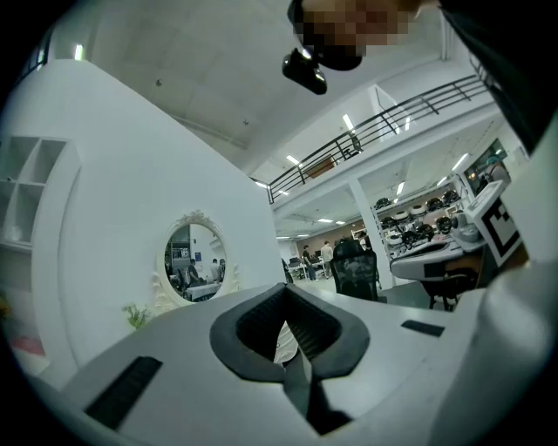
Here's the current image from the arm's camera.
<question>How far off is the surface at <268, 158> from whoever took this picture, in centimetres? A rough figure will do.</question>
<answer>481 cm</answer>
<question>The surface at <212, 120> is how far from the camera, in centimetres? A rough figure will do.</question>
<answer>345 cm</answer>
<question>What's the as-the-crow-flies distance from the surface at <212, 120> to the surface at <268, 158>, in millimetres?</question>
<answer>2435 mm</answer>
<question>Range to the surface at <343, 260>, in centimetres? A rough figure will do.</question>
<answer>129 cm</answer>
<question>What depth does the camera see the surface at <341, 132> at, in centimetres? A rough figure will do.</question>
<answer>428 cm</answer>
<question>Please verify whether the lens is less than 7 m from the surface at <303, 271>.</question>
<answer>Yes</answer>
